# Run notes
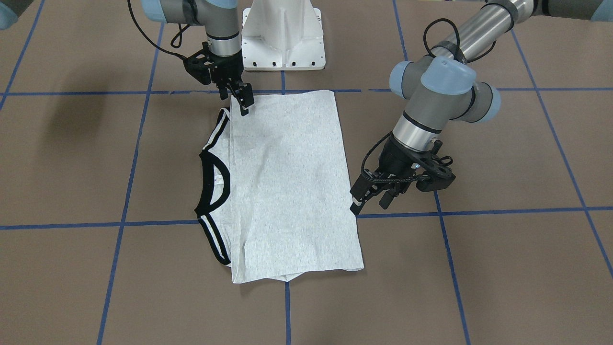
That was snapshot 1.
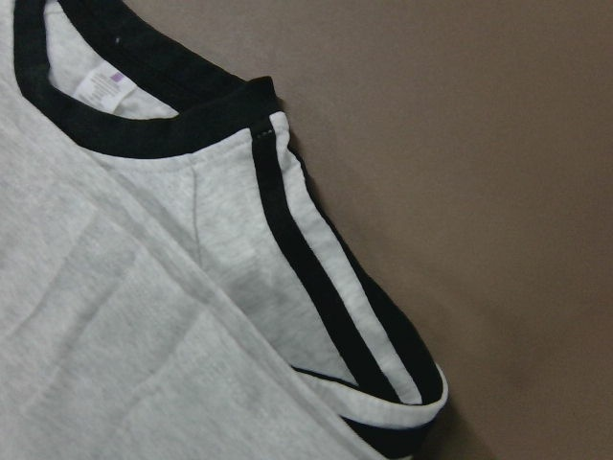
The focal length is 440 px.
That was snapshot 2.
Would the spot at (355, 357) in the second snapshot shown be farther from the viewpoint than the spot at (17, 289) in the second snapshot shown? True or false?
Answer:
False
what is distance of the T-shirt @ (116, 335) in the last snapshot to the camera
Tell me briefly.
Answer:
7.6 in from the camera.
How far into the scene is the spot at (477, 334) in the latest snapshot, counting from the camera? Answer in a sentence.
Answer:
The spot at (477, 334) in the latest snapshot sits about 6.9 in away.
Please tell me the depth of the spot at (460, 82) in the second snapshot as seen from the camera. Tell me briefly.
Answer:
7.7 in from the camera.
